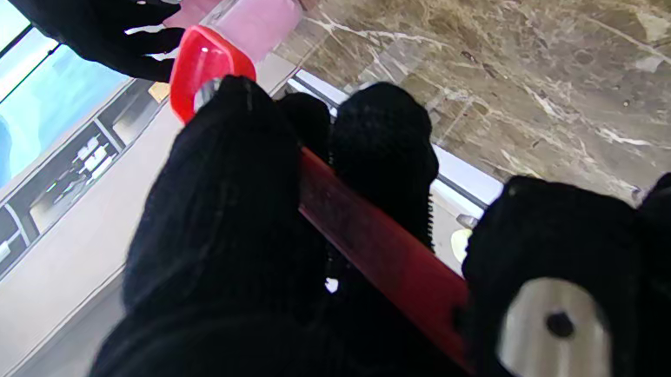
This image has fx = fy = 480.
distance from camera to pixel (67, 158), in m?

1.079 metres or so.

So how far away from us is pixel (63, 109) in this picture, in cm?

About 289.0 centimetres from the camera.

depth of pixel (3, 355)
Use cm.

Roughly 85.3 centimetres.

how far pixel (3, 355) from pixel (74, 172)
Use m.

Around 0.373 metres, point to point.

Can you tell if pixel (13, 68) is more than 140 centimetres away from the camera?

yes

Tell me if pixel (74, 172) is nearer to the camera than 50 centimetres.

no

